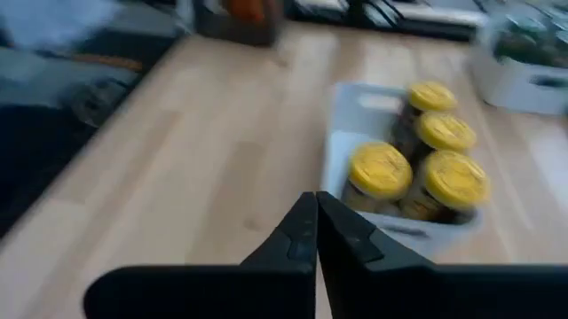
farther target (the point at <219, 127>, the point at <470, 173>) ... The point at <219, 127>
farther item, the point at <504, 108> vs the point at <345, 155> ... The point at <504, 108>
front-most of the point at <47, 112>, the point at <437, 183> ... The point at <437, 183>
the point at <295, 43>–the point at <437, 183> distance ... 46.5 cm
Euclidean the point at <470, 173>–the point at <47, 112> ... 52.5 cm
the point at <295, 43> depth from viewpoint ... 60.1 cm
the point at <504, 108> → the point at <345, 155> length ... 31.8 cm
